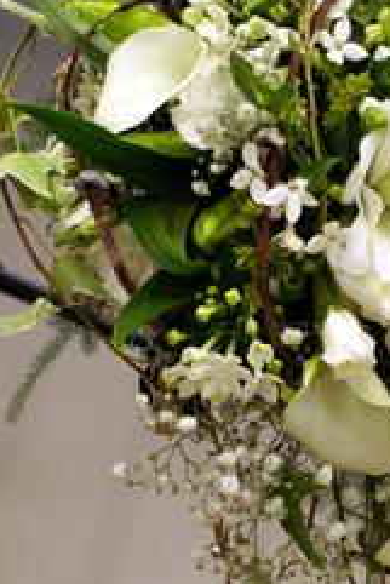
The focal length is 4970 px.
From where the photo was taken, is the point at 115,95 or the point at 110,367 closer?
the point at 115,95

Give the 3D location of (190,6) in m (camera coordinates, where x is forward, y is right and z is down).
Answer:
(3.73, 0.00, -0.21)

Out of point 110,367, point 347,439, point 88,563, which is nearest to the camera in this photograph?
point 347,439

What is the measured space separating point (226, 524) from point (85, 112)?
380mm

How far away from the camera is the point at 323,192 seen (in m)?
3.55

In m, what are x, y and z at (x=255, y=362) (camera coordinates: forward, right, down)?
(3.50, 0.04, 0.05)

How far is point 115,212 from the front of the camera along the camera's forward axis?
12.2 feet

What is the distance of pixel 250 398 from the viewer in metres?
3.56

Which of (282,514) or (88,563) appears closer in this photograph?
(282,514)

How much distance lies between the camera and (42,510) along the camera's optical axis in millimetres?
8896

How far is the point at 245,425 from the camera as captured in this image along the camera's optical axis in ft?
11.9

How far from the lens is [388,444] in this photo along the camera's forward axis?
138 inches

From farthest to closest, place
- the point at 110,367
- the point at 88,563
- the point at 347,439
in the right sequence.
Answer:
1. the point at 110,367
2. the point at 88,563
3. the point at 347,439

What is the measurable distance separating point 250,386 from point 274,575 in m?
0.29

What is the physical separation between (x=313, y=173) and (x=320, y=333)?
120 millimetres

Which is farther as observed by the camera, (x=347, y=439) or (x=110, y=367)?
(x=110, y=367)

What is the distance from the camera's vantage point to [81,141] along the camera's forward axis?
360cm

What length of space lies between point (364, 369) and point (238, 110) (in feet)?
0.74

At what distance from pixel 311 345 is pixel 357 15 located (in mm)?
259

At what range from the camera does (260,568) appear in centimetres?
374

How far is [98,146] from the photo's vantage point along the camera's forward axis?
11.8ft

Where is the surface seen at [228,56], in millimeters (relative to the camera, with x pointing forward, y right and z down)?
(3601, 25, -170)

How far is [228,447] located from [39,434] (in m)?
5.84
